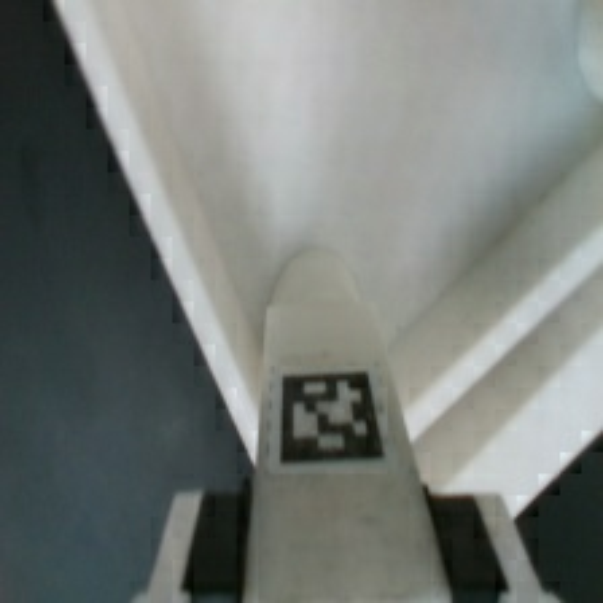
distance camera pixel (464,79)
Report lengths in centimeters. 13 cm
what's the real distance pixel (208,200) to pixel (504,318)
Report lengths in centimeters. 9 cm
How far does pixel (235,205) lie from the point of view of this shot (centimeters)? 14 cm
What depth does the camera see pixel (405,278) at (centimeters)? 15 cm
